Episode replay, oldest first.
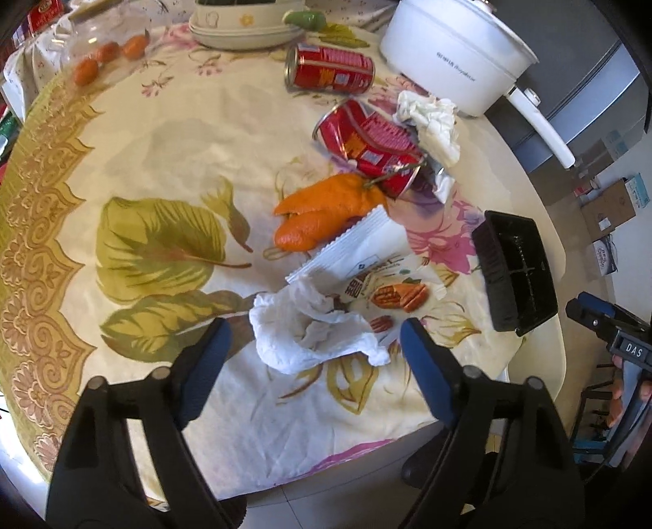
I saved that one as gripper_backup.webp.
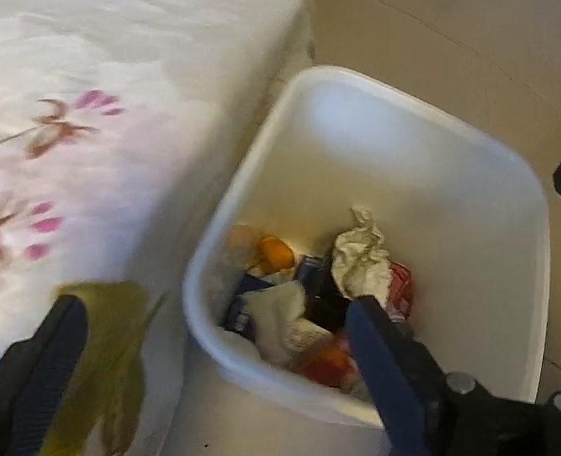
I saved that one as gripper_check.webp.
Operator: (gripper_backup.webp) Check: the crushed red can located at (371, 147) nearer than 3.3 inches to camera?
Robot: no
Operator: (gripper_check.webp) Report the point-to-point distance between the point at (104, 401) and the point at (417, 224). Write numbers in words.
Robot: thirteen inches
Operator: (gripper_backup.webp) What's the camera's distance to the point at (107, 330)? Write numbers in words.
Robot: four inches
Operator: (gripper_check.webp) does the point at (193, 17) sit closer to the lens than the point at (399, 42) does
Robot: yes
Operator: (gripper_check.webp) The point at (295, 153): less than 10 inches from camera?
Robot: no
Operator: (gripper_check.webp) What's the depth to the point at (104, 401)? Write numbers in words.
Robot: seven inches
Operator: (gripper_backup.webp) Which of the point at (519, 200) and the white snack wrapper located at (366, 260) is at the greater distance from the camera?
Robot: the point at (519, 200)
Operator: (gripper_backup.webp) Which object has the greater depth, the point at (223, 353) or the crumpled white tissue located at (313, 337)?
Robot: the crumpled white tissue located at (313, 337)
